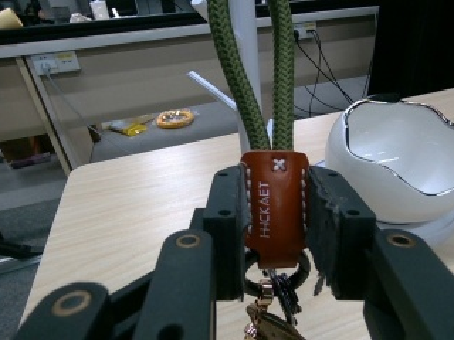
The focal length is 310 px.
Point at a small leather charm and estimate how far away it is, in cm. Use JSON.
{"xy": [274, 167], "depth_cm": 9.0}
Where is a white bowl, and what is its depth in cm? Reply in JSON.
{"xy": [405, 155], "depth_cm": 33.9}
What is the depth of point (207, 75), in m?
1.521
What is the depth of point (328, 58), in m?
1.717
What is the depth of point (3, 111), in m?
1.301
